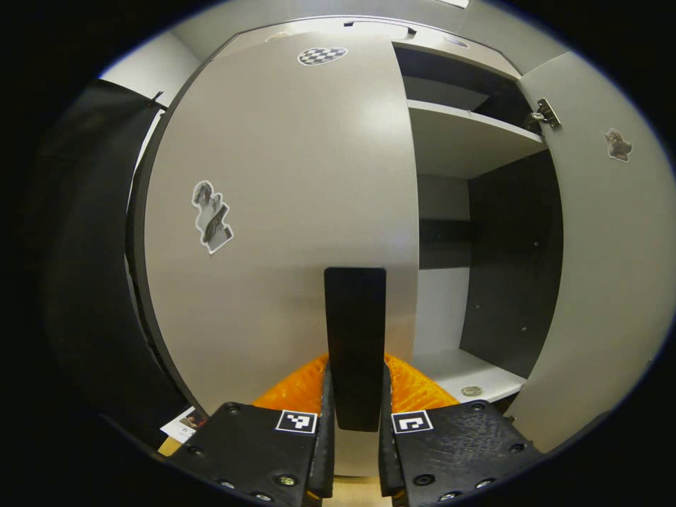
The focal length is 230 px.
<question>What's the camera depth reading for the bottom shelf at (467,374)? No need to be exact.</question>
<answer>Approximately 12 inches.</answer>
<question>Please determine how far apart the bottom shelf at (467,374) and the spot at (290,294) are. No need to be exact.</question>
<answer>Approximately 14 inches.</answer>
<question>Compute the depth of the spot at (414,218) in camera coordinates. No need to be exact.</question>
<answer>Approximately 7 inches.</answer>
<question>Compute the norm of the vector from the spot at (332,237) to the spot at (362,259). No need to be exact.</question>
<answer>Approximately 1 inch.</answer>
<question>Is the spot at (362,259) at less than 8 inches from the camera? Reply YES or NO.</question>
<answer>YES.</answer>
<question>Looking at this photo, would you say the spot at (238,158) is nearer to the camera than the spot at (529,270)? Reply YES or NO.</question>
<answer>YES.</answer>
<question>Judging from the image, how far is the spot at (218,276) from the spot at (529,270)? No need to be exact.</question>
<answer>Approximately 16 inches.</answer>
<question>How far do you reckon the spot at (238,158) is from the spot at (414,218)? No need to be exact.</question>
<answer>Approximately 6 inches.</answer>
